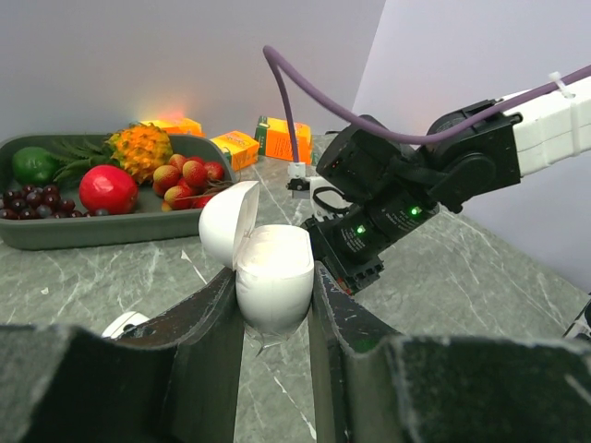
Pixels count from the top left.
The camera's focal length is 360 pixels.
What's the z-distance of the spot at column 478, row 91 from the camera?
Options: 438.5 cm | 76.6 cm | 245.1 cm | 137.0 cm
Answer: 76.6 cm
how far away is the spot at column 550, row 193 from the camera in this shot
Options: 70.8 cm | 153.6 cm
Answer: 70.8 cm
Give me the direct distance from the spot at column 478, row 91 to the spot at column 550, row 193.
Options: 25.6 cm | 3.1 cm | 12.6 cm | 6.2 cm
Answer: 25.6 cm
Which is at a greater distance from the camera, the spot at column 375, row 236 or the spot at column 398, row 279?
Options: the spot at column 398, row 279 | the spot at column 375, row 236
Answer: the spot at column 398, row 279
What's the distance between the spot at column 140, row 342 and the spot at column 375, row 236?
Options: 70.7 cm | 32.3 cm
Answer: 32.3 cm
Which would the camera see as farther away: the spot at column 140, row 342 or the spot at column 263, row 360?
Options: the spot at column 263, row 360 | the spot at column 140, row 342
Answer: the spot at column 263, row 360
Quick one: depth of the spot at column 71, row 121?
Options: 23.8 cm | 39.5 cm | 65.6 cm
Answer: 65.6 cm
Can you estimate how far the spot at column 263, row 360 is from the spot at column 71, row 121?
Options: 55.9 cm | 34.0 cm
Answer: 55.9 cm
